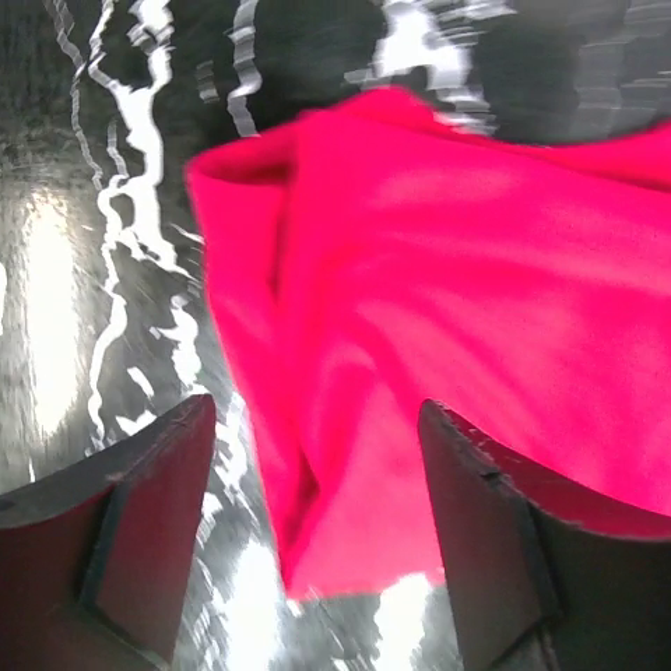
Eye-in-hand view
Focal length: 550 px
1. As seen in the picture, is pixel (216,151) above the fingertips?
Yes.
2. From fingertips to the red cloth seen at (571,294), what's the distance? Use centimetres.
Close to 11.8 cm.
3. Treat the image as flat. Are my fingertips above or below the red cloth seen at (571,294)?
In the image, the fingertips are below the red cloth seen at (571,294).
